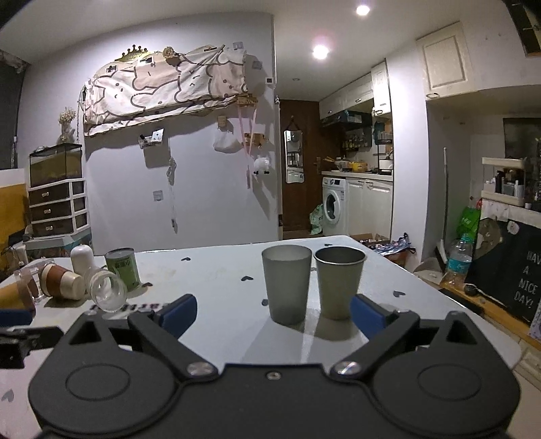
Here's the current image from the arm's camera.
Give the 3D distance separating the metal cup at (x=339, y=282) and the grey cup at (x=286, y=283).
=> 0.076 metres
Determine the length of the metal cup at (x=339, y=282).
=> 0.120 metres
